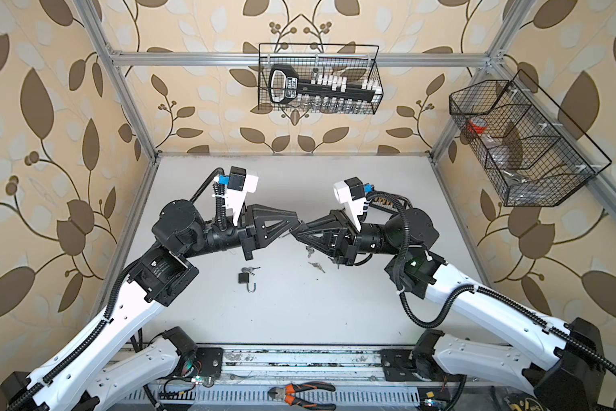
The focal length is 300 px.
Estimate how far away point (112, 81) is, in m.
0.982
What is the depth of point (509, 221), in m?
0.891
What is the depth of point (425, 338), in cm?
68.0
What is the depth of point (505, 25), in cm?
85.5
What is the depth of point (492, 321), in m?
0.455
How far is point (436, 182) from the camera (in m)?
1.150
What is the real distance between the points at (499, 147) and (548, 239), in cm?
27.4
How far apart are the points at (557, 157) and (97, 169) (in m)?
1.218
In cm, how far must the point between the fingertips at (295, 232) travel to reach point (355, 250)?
10.7
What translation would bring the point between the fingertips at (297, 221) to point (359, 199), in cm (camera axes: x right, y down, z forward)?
10.6, -4.1, -1.9
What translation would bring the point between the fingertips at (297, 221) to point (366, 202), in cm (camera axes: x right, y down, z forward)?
12.3, -3.5, -0.3
